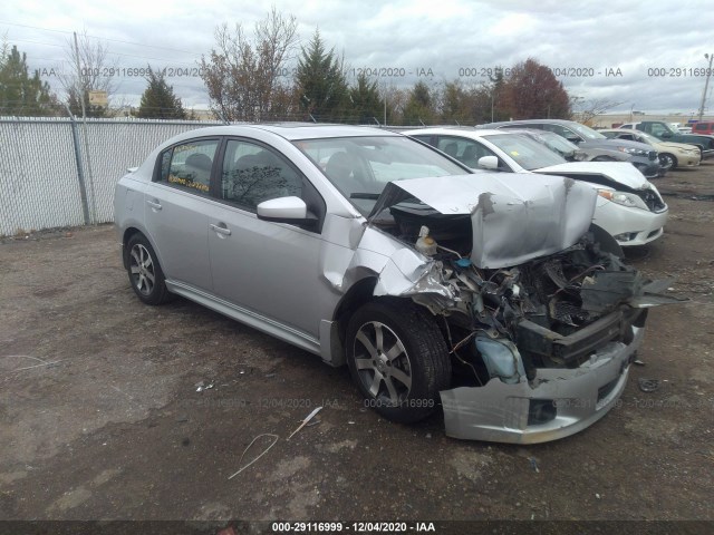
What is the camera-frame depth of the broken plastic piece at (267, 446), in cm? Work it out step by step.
Edges: (273, 433), (227, 479)
Real size across the line of sight ≈ 36.0 cm
Apparent size = √((273 − 227)² + (479 − 433)²) = 65 px
Focal length ≈ 540 px
Distance = focal length × real size / apparent size = 540 × 36.0 / 65 = 299.1 cm
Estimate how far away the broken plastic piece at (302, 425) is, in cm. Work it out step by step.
Edges: (287, 440), (321, 406)
Real size across the line of sight ≈ 29.3 cm
Apparent size = √((321 − 287)² + (440 − 406)²) = 48 px
Distance = focal length × real size / apparent size = 540 × 29.3 / 48 = 329.6 cm
